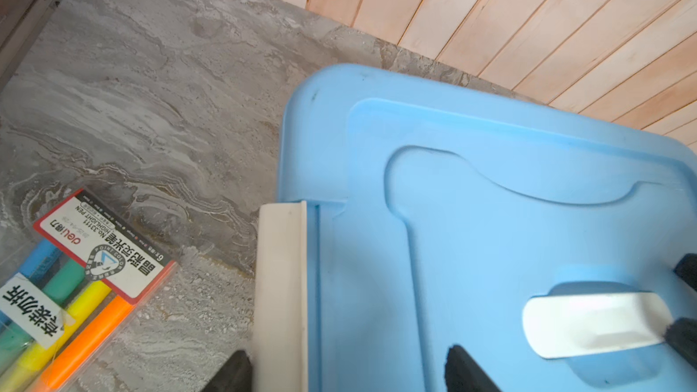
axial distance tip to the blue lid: 69 millimetres
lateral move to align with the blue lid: right: 69 millimetres
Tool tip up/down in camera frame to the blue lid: up
